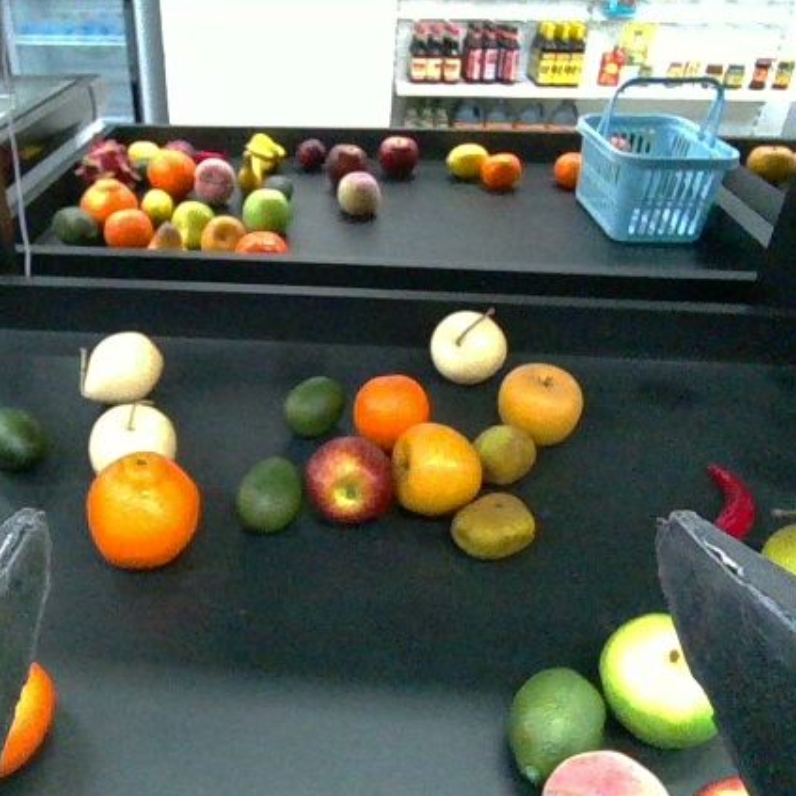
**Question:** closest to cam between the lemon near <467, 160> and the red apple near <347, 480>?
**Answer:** red apple

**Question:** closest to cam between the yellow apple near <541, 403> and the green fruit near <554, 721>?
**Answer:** green fruit

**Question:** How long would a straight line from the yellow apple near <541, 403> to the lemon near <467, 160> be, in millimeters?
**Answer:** 1352

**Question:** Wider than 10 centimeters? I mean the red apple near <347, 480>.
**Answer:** no

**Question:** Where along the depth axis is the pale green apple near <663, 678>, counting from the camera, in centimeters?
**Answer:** 50.0

